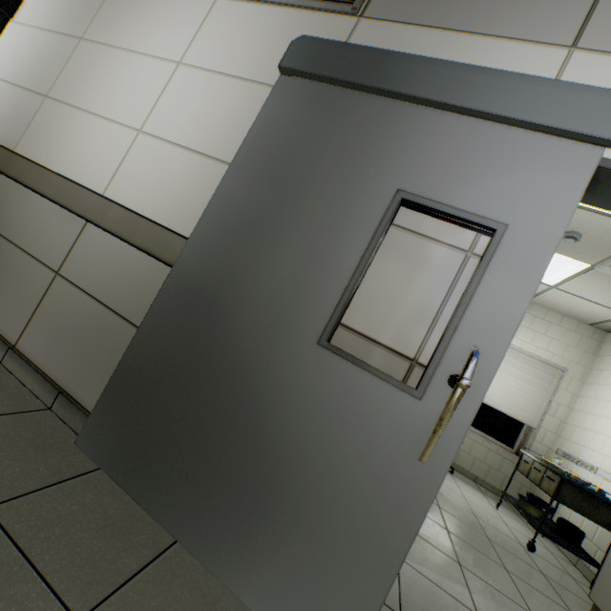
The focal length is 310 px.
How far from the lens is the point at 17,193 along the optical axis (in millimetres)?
2082

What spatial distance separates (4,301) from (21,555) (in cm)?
161

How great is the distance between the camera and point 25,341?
180 cm

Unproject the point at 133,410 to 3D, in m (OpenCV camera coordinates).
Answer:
(-0.81, 0.49, 1.43)

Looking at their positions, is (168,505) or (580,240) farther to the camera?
(580,240)

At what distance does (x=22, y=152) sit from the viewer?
2.16 meters

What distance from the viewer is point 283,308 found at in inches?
52.5

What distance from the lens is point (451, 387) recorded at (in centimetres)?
110

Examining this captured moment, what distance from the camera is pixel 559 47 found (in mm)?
1318

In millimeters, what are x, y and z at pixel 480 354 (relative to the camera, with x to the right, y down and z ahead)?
(631, 177, 1101)

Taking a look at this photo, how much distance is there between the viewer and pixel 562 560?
357 cm

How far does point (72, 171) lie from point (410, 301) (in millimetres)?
2246

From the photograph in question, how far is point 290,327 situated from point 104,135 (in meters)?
1.84

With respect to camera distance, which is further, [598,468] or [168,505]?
[598,468]

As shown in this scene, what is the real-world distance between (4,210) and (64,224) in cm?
60

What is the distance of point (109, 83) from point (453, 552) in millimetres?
4256

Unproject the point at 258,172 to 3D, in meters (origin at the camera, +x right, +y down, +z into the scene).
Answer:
(-0.23, -0.66, 1.51)

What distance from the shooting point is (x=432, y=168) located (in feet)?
4.20

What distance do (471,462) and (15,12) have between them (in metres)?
7.89

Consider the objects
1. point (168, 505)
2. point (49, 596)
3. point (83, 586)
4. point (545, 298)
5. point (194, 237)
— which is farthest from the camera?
point (545, 298)

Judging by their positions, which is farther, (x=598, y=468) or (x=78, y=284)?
(x=598, y=468)

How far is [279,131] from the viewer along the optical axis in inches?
59.9

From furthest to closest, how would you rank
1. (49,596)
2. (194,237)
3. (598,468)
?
(598,468), (194,237), (49,596)
